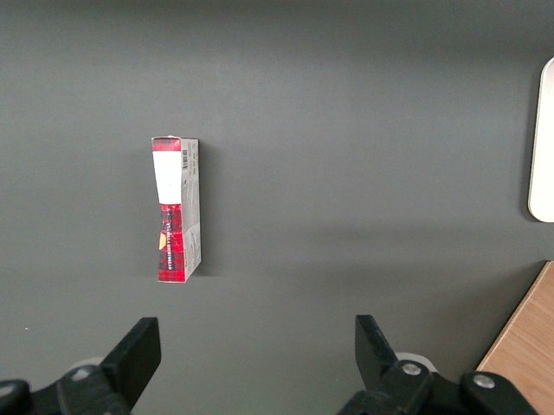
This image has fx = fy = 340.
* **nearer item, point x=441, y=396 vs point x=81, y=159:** point x=441, y=396
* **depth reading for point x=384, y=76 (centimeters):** 50.3
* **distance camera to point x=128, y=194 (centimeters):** 53.6
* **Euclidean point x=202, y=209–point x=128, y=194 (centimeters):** 12.1
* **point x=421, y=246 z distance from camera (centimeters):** 55.8
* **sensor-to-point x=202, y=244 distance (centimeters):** 55.6
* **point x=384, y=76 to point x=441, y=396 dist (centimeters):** 49.5
